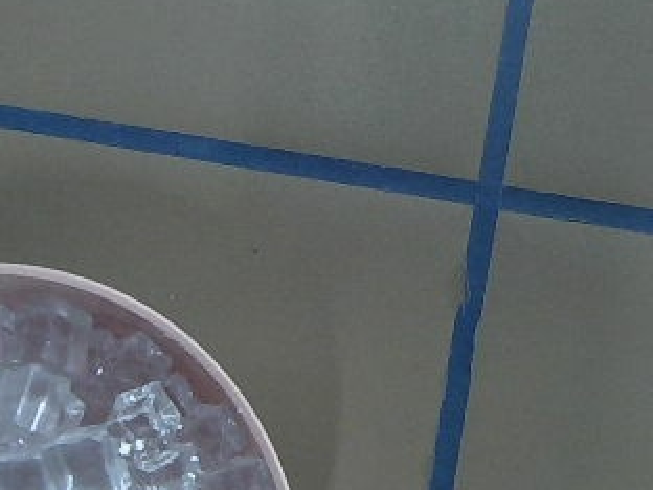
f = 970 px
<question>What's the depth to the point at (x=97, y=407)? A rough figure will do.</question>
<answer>0.34 metres</answer>
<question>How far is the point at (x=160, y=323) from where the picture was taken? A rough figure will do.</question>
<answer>0.30 metres</answer>
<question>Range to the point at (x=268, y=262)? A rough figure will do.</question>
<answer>0.40 metres</answer>
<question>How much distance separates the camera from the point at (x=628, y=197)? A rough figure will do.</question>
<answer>0.39 metres</answer>
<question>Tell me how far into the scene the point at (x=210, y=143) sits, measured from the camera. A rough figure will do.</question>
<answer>0.40 metres</answer>
